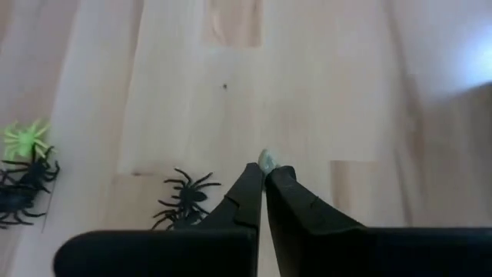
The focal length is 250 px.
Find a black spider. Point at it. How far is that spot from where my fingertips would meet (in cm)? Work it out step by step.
Where the fingertips would meet: pixel (268, 179), depth ≈ 10.9 cm
Black spider: pixel (38, 174), depth ≈ 14.2 cm
Ahead = object depth - fingertip depth = 14.2 - 10.9 = 3.3 cm
Right of the fingertips ≈ -12.9 cm
Down from the fingertips ≈ 0.3 cm
Distance = sqrt(ahead^2 + right^2 + down^2) = sqrt(3.3^2 + (-12.9)^2 + 0.3^2) = 13.3 cm
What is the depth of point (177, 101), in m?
0.162
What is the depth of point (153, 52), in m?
0.171
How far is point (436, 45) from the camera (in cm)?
18.5
